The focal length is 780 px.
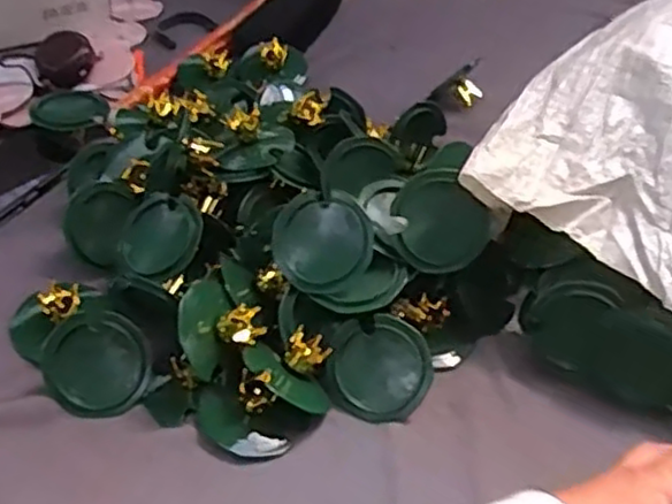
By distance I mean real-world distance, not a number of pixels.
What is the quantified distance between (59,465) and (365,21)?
717 mm

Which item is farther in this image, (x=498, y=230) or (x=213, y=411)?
(x=498, y=230)

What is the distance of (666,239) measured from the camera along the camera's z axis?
0.566 m

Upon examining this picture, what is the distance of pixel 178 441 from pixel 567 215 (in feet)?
1.065

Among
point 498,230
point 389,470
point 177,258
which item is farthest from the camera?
point 498,230

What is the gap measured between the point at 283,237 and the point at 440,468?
7.89 inches

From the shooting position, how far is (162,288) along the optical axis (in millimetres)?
577

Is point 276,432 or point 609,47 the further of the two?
point 609,47

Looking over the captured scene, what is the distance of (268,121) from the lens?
29.15 inches

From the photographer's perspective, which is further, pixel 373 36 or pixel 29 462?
pixel 373 36

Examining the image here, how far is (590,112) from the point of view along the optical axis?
0.597 meters

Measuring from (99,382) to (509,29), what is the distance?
777 millimetres

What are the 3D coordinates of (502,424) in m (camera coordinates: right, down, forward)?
(0.121, 0.125, 0.565)

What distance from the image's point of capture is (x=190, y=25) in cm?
101.9

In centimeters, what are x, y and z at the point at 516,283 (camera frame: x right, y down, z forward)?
(15.3, 2.7, 66.4)

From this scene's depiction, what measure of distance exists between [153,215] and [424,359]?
0.244 metres

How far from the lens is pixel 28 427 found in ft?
1.787

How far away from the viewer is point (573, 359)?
594mm

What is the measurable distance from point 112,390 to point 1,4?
0.566 metres

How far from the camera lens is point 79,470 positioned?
54.6 cm

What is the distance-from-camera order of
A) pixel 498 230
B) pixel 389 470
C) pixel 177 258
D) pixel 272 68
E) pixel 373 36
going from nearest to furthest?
pixel 389 470 < pixel 177 258 < pixel 498 230 < pixel 272 68 < pixel 373 36

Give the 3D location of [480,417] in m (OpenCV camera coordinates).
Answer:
(0.106, 0.121, 0.571)

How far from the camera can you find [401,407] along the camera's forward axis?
55.9 cm
